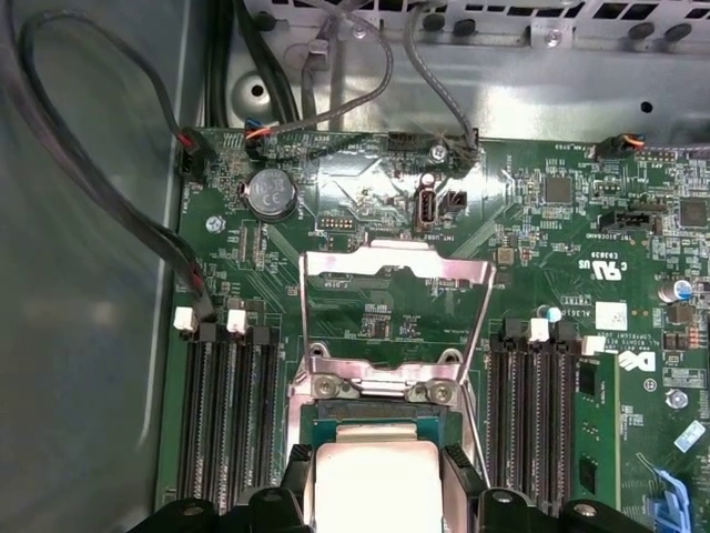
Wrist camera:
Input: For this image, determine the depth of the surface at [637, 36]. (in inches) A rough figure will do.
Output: about 8 in
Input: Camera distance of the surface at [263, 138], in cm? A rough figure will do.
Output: about 19 cm
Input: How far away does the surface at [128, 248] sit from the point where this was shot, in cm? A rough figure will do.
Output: about 16 cm
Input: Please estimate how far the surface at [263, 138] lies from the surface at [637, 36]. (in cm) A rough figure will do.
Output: about 19 cm
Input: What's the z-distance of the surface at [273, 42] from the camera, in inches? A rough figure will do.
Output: about 9 in
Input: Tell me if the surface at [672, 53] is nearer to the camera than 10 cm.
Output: no
